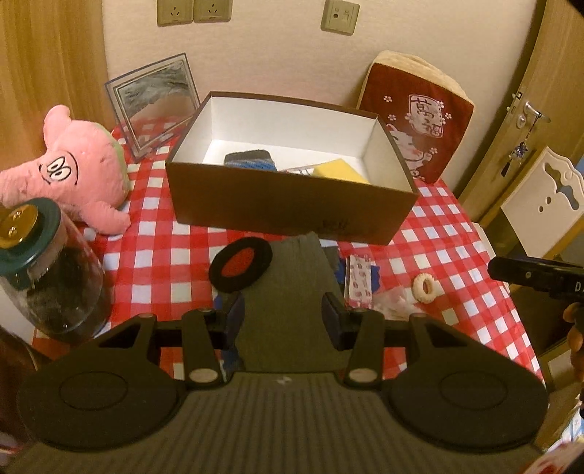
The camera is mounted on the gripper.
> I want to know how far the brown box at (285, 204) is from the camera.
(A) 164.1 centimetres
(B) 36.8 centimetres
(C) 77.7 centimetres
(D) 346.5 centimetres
B
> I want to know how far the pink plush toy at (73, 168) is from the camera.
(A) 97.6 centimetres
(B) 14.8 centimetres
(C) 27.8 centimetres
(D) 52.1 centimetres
C
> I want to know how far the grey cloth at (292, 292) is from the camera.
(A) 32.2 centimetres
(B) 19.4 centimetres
A
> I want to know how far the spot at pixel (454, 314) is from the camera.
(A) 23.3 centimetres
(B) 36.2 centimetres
B
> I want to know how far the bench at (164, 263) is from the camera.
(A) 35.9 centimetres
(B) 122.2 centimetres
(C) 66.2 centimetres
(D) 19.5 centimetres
A
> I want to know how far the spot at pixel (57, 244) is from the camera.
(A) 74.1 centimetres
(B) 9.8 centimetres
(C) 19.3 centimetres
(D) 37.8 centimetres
C
